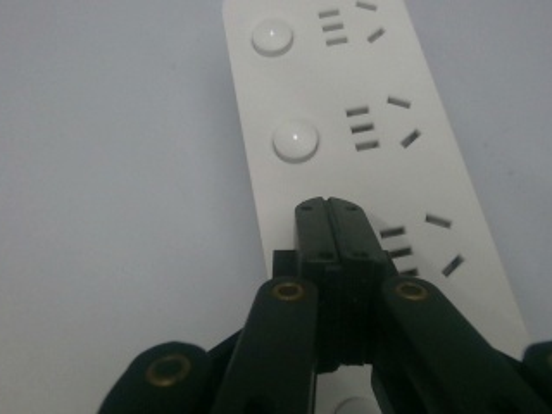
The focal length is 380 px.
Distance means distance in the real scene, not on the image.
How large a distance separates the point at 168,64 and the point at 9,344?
12.8 cm

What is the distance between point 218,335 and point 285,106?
83 millimetres

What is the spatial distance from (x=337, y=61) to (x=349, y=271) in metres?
0.088

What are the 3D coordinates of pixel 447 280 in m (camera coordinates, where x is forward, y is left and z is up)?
(0.103, -0.048, -0.020)

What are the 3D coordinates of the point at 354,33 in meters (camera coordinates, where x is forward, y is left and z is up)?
(0.131, -0.028, 0.061)

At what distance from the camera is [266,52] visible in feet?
0.428

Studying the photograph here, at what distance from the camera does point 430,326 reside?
56 millimetres

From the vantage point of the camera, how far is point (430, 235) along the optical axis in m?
0.107

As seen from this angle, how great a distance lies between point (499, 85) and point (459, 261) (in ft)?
0.320

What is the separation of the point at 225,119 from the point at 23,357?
0.382ft

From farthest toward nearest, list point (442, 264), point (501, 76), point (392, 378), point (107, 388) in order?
point (501, 76), point (107, 388), point (442, 264), point (392, 378)

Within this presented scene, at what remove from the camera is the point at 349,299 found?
0.069 m

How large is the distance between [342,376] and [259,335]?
39 mm

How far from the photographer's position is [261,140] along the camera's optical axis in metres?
0.121

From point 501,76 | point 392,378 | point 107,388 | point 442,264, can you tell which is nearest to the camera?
point 392,378

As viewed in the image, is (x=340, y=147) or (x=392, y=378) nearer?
(x=392, y=378)

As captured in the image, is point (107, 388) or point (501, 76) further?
point (501, 76)

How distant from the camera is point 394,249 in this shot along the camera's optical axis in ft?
0.350

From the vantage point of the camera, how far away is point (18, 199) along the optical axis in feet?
0.504

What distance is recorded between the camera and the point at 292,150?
0.385 feet

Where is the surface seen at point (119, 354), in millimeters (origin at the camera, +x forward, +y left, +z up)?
(133, 55, -52)

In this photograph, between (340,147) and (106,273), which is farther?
(106,273)

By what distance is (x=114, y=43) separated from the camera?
0.577 feet
